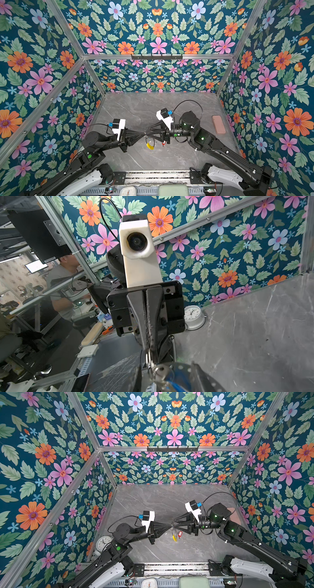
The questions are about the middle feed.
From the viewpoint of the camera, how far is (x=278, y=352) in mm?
398

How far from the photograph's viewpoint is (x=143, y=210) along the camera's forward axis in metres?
0.572

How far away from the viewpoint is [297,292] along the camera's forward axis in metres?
0.538

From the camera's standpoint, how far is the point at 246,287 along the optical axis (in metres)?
0.716

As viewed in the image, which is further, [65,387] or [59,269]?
[59,269]

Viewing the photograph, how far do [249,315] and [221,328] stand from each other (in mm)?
127

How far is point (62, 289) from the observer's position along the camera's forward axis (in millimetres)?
769

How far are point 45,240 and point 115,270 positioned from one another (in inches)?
26.26

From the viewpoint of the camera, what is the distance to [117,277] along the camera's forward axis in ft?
0.831

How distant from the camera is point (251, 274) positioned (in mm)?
685

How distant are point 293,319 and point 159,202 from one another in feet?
2.186

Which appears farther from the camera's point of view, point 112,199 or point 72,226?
point 72,226

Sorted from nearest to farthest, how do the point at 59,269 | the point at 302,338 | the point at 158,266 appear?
the point at 158,266, the point at 302,338, the point at 59,269

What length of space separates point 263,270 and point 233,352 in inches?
18.79

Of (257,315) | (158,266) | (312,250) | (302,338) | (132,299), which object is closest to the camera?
(132,299)

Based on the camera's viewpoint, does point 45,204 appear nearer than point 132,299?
No

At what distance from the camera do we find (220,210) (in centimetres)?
54.0

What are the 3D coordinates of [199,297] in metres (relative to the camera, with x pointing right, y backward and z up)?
(0.250, -0.757, -0.019)

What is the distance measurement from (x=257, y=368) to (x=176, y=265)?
50.0cm

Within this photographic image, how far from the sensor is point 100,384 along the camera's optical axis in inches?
22.67

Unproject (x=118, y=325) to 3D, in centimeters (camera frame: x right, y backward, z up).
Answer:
(-5.2, -18.8, -4.1)

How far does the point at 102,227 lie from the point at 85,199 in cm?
10.6

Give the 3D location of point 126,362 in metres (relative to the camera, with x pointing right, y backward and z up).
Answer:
(-0.133, -0.612, -0.290)
